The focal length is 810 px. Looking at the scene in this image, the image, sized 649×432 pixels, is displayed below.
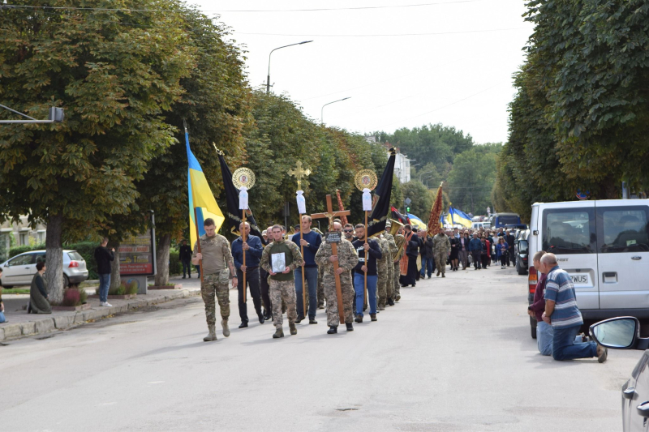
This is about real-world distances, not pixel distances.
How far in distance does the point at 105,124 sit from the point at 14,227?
30374 millimetres

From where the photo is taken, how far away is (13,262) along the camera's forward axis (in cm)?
3338

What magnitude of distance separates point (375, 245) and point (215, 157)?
12621 mm

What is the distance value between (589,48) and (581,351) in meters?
8.47

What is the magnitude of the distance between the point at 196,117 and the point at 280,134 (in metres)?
16.2

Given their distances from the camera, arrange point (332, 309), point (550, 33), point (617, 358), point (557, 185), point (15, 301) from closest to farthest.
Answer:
point (617, 358) → point (332, 309) → point (550, 33) → point (15, 301) → point (557, 185)

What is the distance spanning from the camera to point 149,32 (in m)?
21.2

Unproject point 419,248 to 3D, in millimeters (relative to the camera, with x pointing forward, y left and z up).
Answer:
(31234, -3677, -1252)

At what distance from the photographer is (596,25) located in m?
16.5

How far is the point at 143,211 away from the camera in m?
26.2

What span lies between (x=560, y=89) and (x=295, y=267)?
25.6ft

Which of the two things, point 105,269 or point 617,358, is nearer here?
point 617,358

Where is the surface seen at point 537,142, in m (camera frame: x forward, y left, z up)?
(32.91, -8.65, 3.00)

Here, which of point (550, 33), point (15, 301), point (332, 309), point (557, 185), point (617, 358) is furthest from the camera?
point (557, 185)

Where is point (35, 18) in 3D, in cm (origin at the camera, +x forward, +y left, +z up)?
(2069, 739, 506)

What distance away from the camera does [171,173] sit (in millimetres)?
26438

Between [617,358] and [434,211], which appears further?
[434,211]

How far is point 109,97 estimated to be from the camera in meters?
19.1

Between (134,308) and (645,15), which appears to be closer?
(645,15)

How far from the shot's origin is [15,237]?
4653 cm

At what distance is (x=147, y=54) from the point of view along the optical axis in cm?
2058

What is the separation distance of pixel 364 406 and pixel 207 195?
9001 mm

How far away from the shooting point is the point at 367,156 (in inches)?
2997
